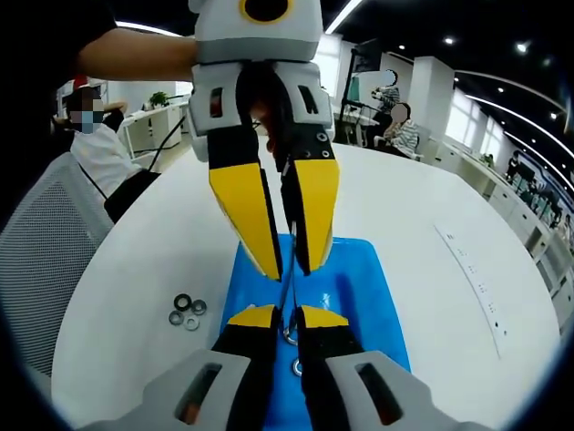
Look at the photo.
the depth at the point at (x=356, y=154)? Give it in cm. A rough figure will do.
57 cm.
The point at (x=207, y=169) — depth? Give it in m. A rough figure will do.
0.39 m.
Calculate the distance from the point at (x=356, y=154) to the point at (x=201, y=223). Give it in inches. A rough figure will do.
20 in.
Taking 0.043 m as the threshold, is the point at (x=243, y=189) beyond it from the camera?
Yes.
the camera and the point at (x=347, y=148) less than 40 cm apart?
No.
